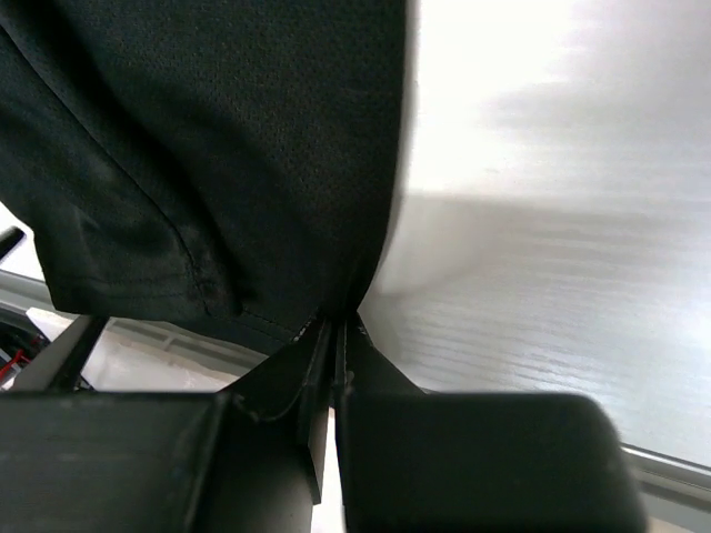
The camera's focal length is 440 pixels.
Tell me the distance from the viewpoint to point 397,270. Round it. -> The depth is 13 cm.
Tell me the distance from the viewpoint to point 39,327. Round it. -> The depth is 31 cm.
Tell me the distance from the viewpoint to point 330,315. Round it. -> The depth is 15 cm.
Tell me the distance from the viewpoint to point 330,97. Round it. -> The depth is 10 cm.
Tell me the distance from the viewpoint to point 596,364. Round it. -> The depth is 12 cm.
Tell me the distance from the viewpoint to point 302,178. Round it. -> The depth is 12 cm.
